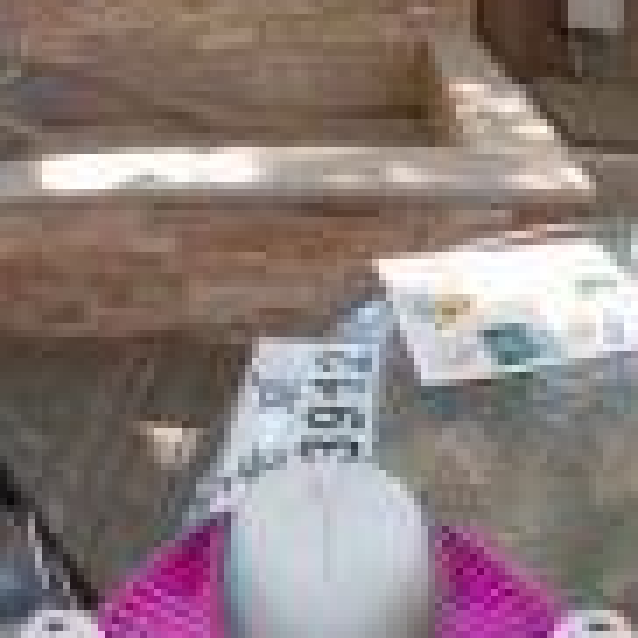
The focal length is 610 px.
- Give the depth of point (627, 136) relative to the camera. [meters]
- 2.083 meters
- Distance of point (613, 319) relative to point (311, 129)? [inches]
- 101.6 inches
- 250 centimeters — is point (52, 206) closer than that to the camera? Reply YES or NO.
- YES
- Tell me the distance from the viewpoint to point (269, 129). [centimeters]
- 286.4 centimeters
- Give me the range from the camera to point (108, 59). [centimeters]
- 294.9 centimeters
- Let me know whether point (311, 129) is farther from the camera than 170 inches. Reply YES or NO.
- NO
